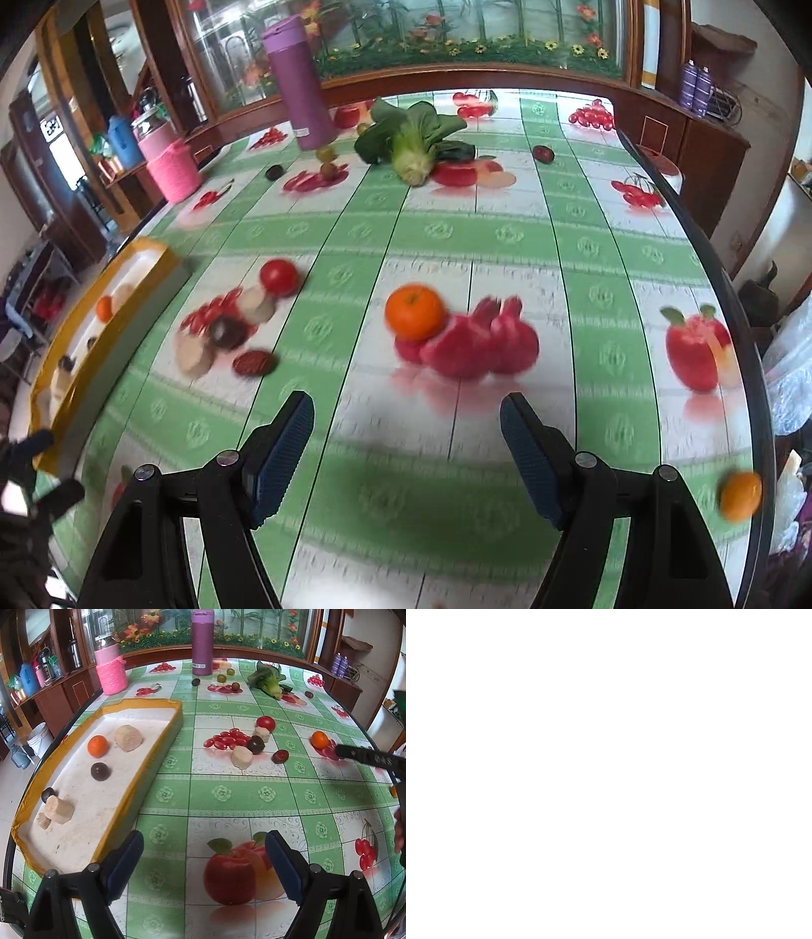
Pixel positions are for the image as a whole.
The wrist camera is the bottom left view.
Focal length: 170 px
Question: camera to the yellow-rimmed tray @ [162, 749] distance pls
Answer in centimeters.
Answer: approximately 21.0 centimeters

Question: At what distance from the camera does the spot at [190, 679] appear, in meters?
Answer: approximately 0.437 meters

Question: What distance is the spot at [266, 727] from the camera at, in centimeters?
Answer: approximately 26.2 centimeters

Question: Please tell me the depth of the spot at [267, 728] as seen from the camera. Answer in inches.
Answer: approximately 10.4 inches

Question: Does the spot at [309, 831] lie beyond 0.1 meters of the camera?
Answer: yes

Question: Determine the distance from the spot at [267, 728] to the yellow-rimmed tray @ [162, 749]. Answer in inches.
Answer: approximately 6.8 inches

